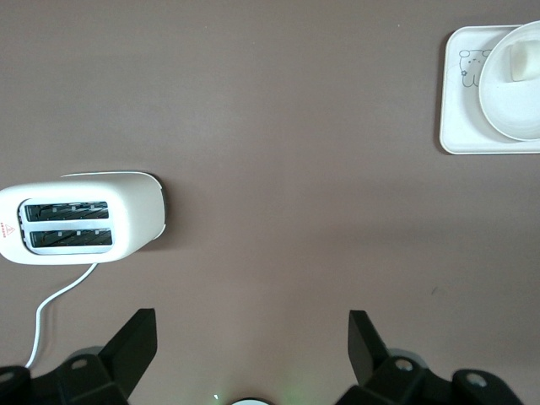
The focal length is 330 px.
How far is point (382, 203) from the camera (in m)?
0.633
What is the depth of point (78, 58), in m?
0.596
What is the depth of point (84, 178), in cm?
56.2
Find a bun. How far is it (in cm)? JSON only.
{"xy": [523, 59], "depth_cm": 57.1}
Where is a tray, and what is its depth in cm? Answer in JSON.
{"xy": [456, 126], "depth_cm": 60.2}
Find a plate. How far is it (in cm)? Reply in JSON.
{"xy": [507, 113], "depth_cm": 59.6}
